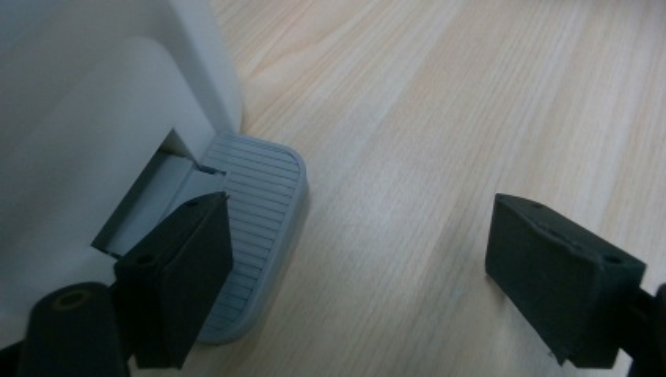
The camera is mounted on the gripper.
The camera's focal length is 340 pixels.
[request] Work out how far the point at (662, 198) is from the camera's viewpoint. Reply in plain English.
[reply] 11.5 centimetres or so.
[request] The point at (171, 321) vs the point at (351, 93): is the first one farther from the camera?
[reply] No
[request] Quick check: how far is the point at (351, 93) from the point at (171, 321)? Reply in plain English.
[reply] Estimated: 11.9 centimetres.
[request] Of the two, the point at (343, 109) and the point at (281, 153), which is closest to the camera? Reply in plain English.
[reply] That's the point at (281, 153).
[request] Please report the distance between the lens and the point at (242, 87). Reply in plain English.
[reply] It's about 16.3 centimetres away.
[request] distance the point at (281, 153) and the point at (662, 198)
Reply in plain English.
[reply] Close to 13.1 centimetres.
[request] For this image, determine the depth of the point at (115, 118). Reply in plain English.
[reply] The camera is 8.6 centimetres from the point at (115, 118).
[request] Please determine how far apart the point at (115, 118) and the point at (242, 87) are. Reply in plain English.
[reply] approx 8.4 centimetres
